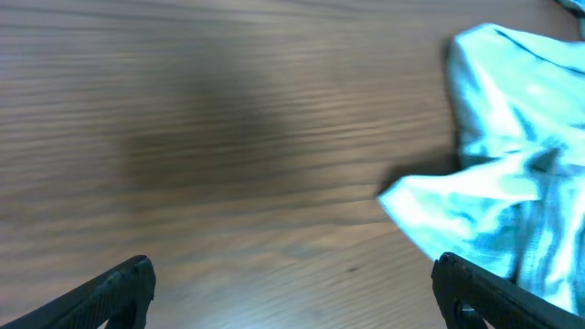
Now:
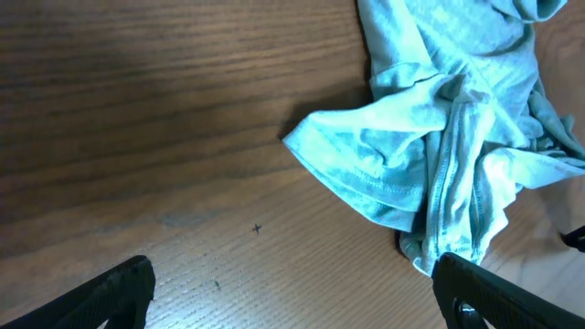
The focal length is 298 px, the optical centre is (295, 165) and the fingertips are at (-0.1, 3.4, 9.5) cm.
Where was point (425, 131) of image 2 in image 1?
[516, 199]
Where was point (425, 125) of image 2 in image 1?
[516, 194]
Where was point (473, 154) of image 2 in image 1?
[571, 227]
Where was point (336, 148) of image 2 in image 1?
[426, 209]
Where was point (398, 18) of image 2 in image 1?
[488, 97]
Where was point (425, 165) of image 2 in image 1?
[515, 233]
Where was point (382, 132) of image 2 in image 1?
[472, 197]
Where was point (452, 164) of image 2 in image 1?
[546, 235]
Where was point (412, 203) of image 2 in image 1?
[502, 268]
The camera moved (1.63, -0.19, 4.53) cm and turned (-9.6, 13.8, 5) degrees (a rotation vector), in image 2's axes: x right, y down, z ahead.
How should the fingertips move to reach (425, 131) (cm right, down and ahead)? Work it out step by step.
In image 1: (516, 199)
Lens distortion: small
Corrected for the turn = (516, 199) rotated by (9.6, -13.8, -5) degrees = (420, 134)
Parallax in x = 420 - 425 = -5 px, too small to triangulate
Estimated depth ≈ 22.3 cm
Right of the camera = (x - centre x) × depth / focal length = (425 - 295) × 22.3 / 298 = 9.7 cm
Down from the camera = (y - centre y) × depth / focal length = (131 - 165) × 22.3 / 298 = -2.5 cm
Offset = (right, down, depth) - fingertips = (9.7, -2.5, 22.3) - (-0.1, 3.4, 9.5) = (9.8, -5.9, 12.8) cm
If I closed now, would that point be between the fingertips? no
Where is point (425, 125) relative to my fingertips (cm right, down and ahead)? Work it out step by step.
In image 1: (516, 194)
Lens distortion: small
Corrected for the turn = (516, 194) rotated by (9.6, -13.8, -5) degrees = (420, 129)
Parallax in x = 420 - 425 = -5 px, too small to triangulate
Estimated depth ≈ 22.2 cm
Right of the camera = (x - centre x) × depth / focal length = (425 - 295) × 22.2 / 298 = 9.7 cm
Down from the camera = (y - centre y) × depth / focal length = (125 - 165) × 22.2 / 298 = -3.0 cm
Offset = (right, down, depth) - fingertips = (9.7, -3.0, 22.2) - (-0.1, 3.4, 9.5) = (9.8, -6.4, 12.7) cm
If I closed now, would that point be between the fingertips? no
